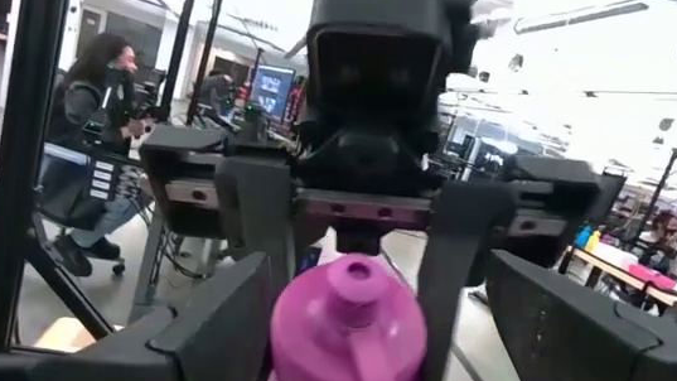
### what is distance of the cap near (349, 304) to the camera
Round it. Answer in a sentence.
From the look of it, the cap near (349, 304) is 0.1 meters from the camera.

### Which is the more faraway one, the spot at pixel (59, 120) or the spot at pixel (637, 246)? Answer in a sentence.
Of the spot at pixel (59, 120) and the spot at pixel (637, 246), the one farther from the camera is the spot at pixel (637, 246).

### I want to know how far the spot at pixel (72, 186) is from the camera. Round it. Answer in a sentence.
From where the picture was taken, the spot at pixel (72, 186) is about 1.9 meters away.

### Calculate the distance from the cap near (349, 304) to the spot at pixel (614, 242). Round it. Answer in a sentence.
Going straight from the cap near (349, 304) to the spot at pixel (614, 242) covers 3.9 meters.

